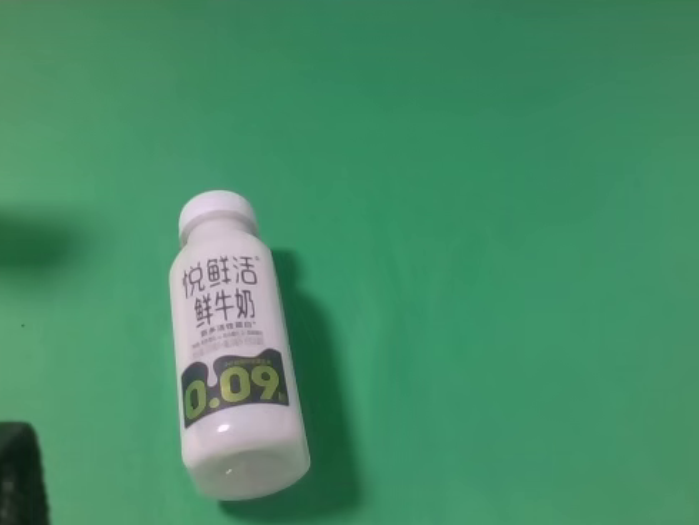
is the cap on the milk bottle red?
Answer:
No, it's white
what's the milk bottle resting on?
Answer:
The milk bottle is on a plain green surface.
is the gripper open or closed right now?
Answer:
Can't tell from this view
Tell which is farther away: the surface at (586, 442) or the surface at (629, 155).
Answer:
the surface at (629, 155)
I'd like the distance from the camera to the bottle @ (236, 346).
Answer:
0.372 m
